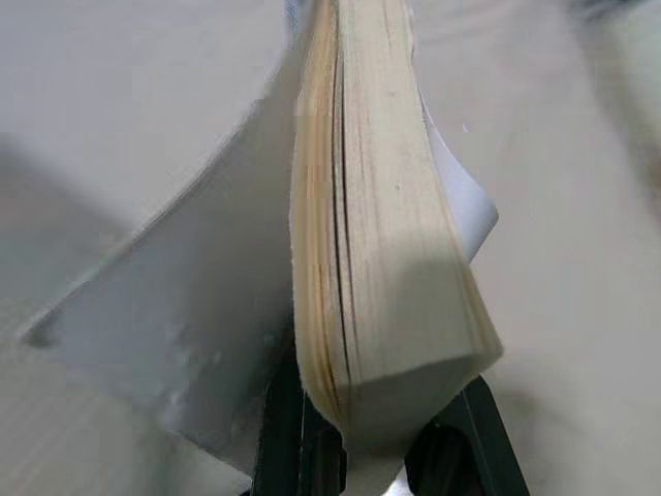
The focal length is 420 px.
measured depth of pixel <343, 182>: 7 centimetres
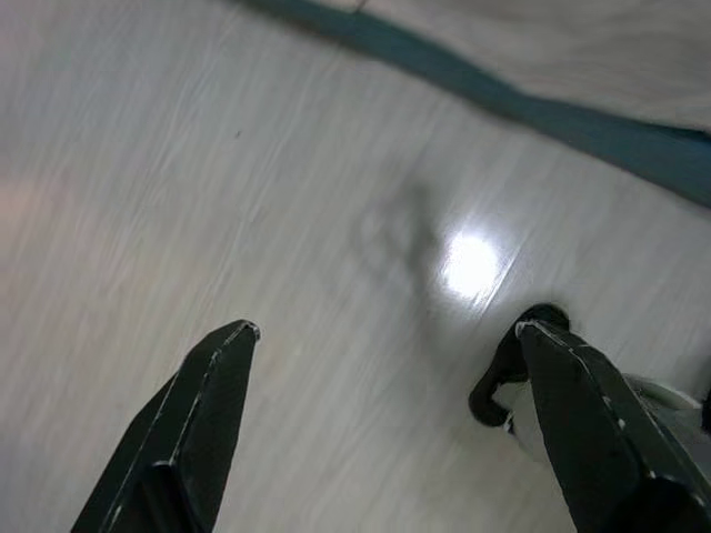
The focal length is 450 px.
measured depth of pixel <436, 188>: 63 centimetres
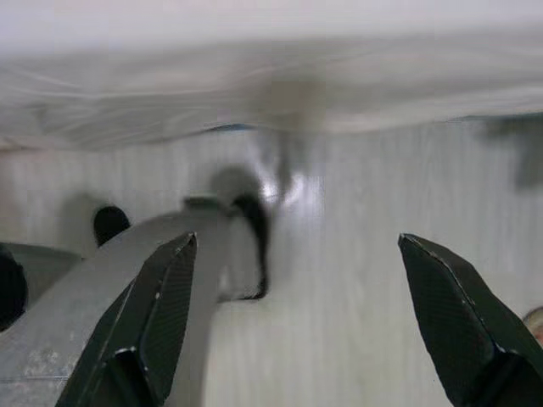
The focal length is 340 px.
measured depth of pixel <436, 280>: 9 centimetres
